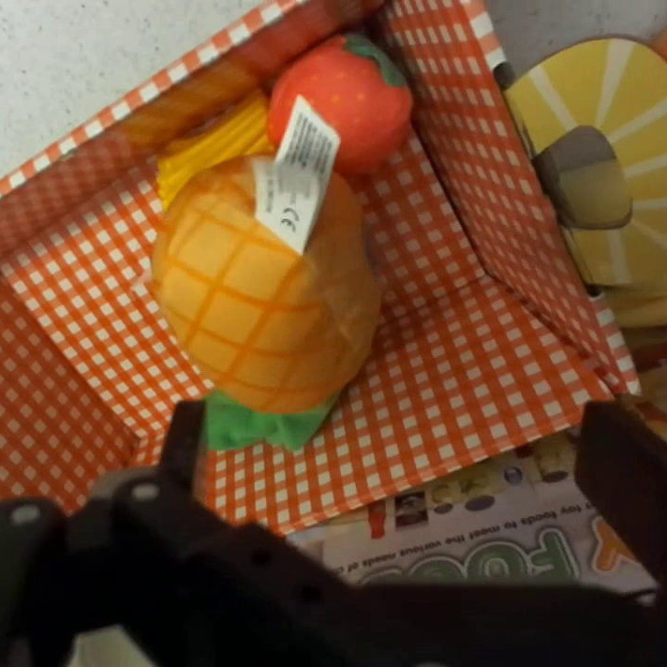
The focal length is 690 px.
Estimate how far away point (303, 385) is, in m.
0.25
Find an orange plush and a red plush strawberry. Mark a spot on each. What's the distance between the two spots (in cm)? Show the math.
Orange plush: at (270, 310), depth ≈ 22.9 cm
Red plush strawberry: at (345, 76), depth ≈ 24.2 cm
Gap across the image ≈ 8.7 cm
Depth gap = 24.2 - 22.9 = 1.3 cm
Total distance = √(gap across the image² + depth gap²) = √(8.7² + 1.3²) = 8.8 cm
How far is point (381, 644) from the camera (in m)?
0.07
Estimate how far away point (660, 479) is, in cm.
12.6
